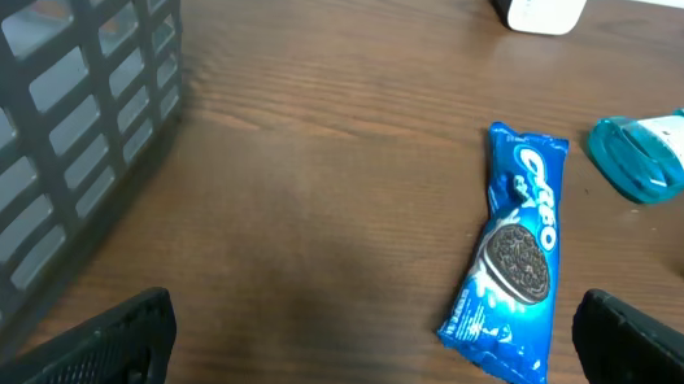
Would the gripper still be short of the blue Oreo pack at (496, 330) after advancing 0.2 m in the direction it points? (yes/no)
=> no
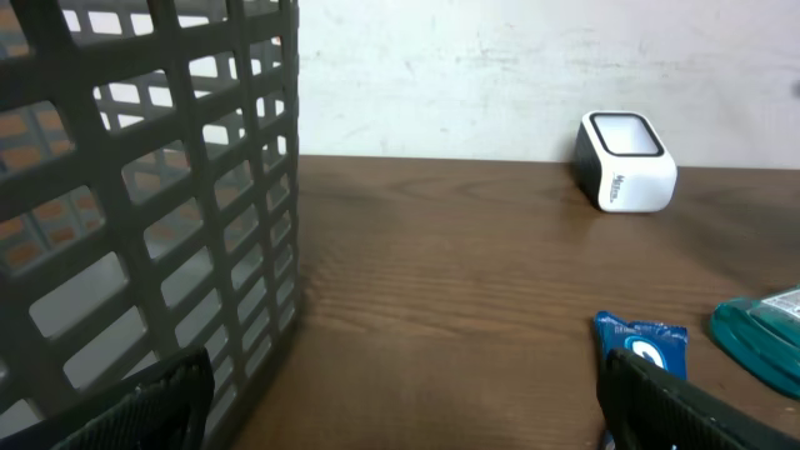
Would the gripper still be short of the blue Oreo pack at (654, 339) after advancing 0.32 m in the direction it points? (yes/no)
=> no
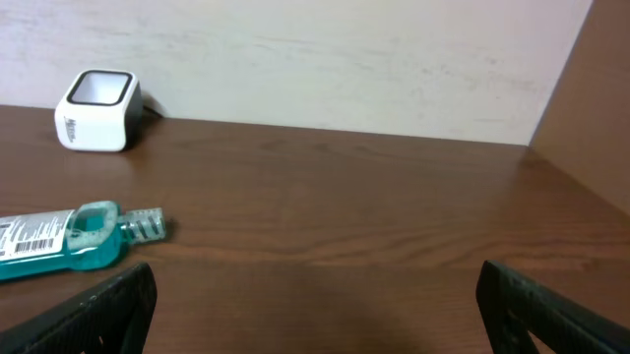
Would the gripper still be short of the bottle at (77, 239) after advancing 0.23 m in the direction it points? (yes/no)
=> no
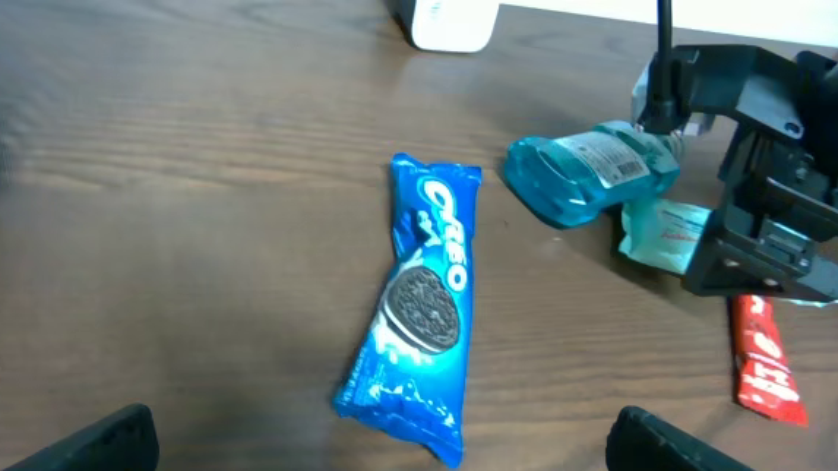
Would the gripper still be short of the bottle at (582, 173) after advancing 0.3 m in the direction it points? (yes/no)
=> no
